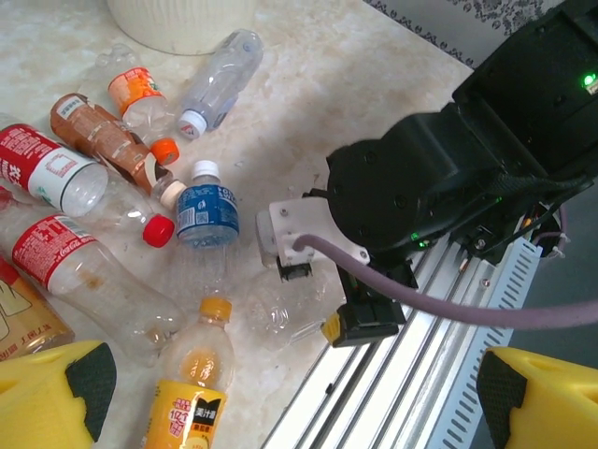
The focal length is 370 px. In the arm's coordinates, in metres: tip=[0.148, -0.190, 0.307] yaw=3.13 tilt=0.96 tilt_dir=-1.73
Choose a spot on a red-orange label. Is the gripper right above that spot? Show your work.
Red-orange label: at (134, 84)
Going straight down, the gripper lands at: (232, 406)
Error right in the picture ≈ -0.145 m
Error up in the picture ≈ 0.331 m
Picture right, in the arm's axes = (cos(yaw), sin(yaw)) = (cos(3.13), sin(3.13)) = (-1.000, 0.012)
Picture up, in the arm's axes = (-sin(yaw), cos(yaw)) = (-0.012, -1.000)
Move = error right * picture right + error up * picture up = -0.145 * (-1.000, 0.012) + 0.331 * (-0.012, -1.000) = (0.141, -0.333) m
New position = tip + move = (0.148, -0.190) + (0.141, -0.333) = (0.289, -0.523) m
Length of the move = sqrt(0.141^2 + (-0.333)^2) = 0.362 m
Lined up (within 0.02 m)? 0.362 >= 0.02, so no
